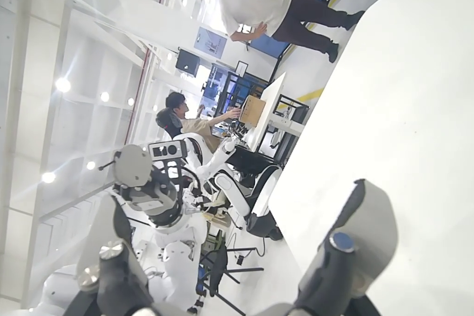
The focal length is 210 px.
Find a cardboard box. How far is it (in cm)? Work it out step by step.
Location: (252, 109)
Endpoints: (246, 123), (256, 98)
Size in the image = √((256 - 246)² + (123 - 98)²) = 27 px
True size ≈ 22.2 cm
Depth = focal length · true size / size in the image = 210 · 22.2 / 27 = 172.7 cm
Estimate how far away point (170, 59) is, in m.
4.806
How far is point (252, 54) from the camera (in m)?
4.328
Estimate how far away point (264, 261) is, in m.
2.385
